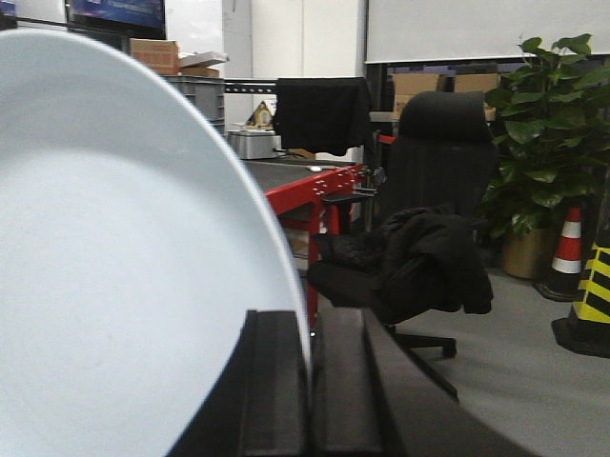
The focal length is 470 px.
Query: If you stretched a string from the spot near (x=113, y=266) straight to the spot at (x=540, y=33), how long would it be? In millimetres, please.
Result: About 3448 mm
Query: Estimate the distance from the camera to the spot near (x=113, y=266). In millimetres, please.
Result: About 161 mm
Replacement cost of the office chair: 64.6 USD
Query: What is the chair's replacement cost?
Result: 64.6 USD
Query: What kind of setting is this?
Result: An indoor workshop or office
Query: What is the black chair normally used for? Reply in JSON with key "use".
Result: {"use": "sitting"}
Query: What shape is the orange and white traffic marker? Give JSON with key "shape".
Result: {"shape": "cone"}
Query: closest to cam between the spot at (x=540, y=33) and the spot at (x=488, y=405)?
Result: The spot at (x=488, y=405)
